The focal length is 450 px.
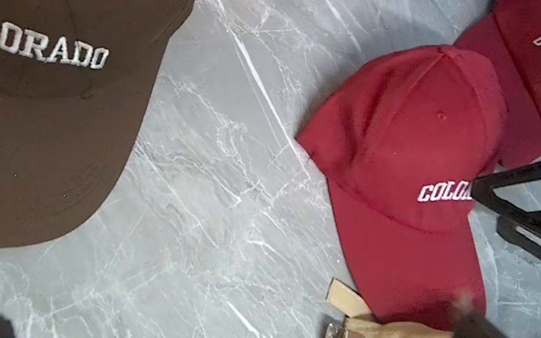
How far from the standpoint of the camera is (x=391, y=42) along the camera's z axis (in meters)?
0.475

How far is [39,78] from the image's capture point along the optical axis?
0.223 m

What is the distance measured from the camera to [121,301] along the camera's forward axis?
0.965 feet

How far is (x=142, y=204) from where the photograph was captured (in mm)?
308

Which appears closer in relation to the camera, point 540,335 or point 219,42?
point 219,42

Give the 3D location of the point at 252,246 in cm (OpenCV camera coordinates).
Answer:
(-1.5, 5.1, 34.9)

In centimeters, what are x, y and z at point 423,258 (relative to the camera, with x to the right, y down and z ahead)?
(12.8, 6.7, 41.5)

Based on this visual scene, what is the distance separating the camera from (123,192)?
302 millimetres

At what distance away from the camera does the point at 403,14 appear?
0.494 m

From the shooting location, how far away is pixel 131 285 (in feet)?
0.979

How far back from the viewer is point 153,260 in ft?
1.011

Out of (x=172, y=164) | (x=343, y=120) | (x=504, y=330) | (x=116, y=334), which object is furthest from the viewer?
(x=504, y=330)

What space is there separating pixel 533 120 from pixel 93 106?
0.463m

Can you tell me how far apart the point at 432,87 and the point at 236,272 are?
0.204 m

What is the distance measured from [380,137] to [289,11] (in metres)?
0.138

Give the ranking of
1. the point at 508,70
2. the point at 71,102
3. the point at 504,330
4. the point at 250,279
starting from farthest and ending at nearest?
1. the point at 508,70
2. the point at 504,330
3. the point at 250,279
4. the point at 71,102

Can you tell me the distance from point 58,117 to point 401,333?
283 mm

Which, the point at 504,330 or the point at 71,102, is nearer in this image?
the point at 71,102

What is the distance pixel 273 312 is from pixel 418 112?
0.181 meters

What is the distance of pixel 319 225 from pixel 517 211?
5.63 inches

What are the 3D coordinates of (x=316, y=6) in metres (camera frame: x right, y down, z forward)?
(0.044, -0.149, 0.424)

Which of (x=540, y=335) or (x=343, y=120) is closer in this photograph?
(x=343, y=120)

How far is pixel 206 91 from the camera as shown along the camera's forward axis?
345mm
